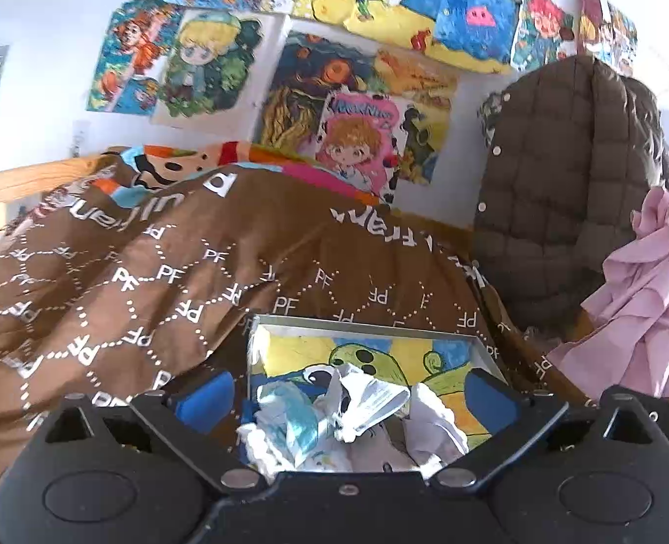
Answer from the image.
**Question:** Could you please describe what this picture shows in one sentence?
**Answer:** A robot gripper's black jaws with blue pads are in front of an open, cartoon-decorated box holding crumpled white and pale blue items, with a brown printed cover behind it and colourful cartoon pictures on the wall.

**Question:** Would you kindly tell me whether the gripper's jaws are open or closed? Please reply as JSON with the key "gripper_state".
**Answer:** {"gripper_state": "open"}

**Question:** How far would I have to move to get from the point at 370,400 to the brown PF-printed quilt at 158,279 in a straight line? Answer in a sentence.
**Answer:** The real-world distance between the point at 370,400 and the brown PF-printed quilt at 158,279 is approximately 312 millimeters.

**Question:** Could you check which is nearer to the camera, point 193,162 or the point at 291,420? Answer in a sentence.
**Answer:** Out of point 193,162 and the point at 291,420, closest to the camera is the point at 291,420.

